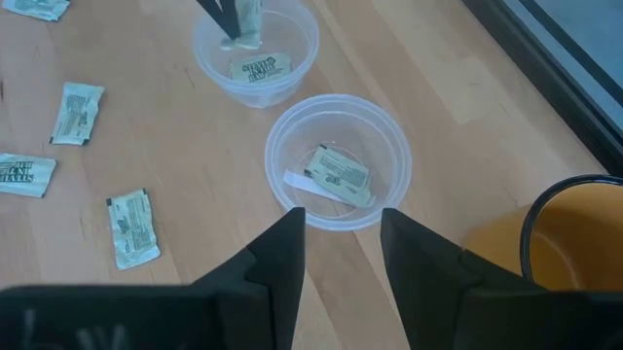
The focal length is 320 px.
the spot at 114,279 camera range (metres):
0.236
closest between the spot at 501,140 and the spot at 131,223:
spot at 131,223
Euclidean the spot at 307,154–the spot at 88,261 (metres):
0.194
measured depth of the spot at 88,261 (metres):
0.240
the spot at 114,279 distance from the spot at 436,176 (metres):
0.275
